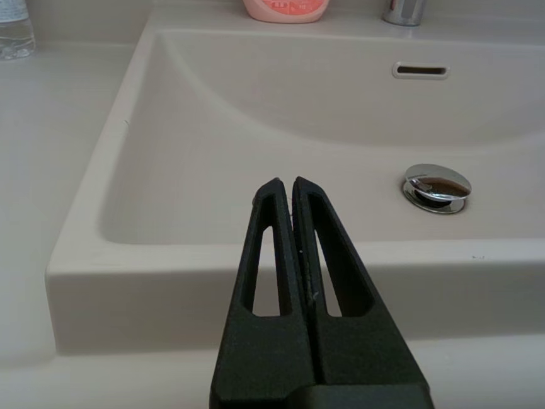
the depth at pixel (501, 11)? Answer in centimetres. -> Measured from the camera, pixel (501, 11) is 57.4 centimetres away.
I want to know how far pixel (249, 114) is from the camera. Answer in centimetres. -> Pixel (249, 114) sits 47.1 centimetres from the camera.
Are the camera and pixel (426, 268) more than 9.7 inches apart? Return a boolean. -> False
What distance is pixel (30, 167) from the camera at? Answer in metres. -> The range from the camera to pixel (30, 167) is 0.307 metres.
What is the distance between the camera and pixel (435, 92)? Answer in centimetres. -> Measured from the camera, pixel (435, 92) is 49.7 centimetres away.
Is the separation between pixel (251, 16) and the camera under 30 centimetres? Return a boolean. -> False
